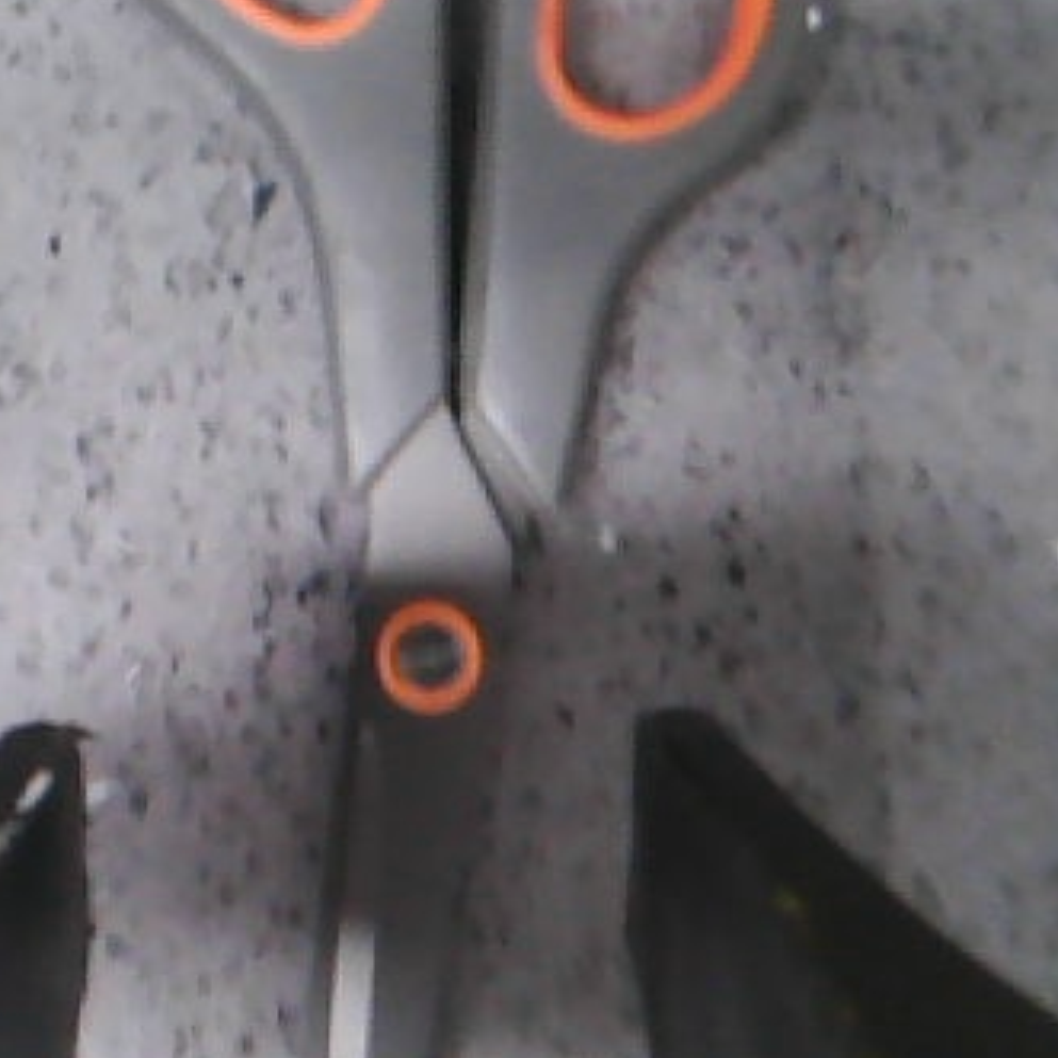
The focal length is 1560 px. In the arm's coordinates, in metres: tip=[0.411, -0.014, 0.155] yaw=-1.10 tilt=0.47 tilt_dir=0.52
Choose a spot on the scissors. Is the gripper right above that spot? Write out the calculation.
Scissors: pixel (458, 388)
Spot straight below the gripper: (376, 769)
Offset right in the picture ≈ 0.010 m
Offset up in the picture ≈ 0.037 m
Picture right, in the arm's axes = (cos(yaw), sin(yaw)) = (cos(-1.10), sin(-1.10)) = (0.454, -0.891)
Picture up, in the arm's axes = (-sin(yaw), cos(yaw)) = (0.891, 0.454)
Move = offset right × picture right + offset up × picture up = 0.010 × (0.454, -0.891) + 0.037 × (0.891, 0.454) = (0.038, 0.008) m
Target = tip + move = (0.411, -0.014) + (0.038, 0.008) = (0.449, -0.006) m
Length of the move = √(0.038² + 0.008²) = 0.039 m
Lined up (within 0.02 m)? 0.039 ≥ 0.02, so no
